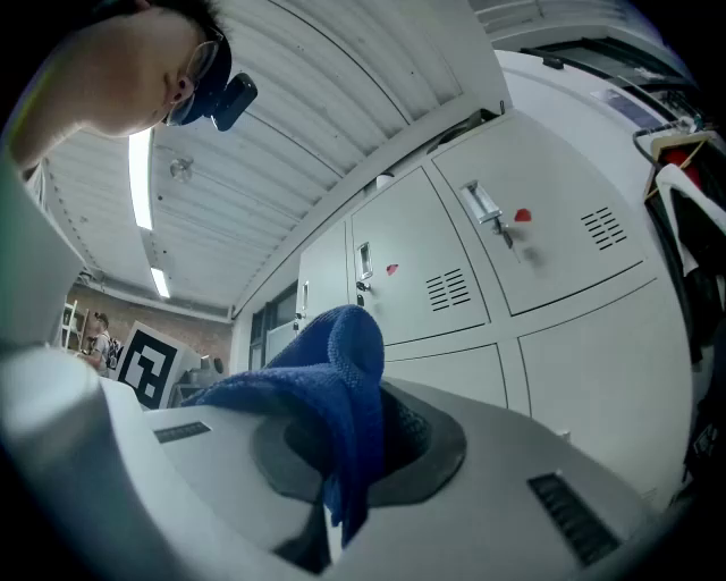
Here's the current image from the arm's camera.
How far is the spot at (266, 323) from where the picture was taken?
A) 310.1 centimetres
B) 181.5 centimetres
A
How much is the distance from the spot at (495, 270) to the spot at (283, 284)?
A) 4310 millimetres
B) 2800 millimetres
B
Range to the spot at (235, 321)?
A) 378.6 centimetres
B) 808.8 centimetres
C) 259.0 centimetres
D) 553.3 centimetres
A
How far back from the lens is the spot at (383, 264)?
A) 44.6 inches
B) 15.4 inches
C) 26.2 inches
B
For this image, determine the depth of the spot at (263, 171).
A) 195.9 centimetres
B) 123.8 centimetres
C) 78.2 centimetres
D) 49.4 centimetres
B
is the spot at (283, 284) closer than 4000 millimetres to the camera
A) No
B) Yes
B
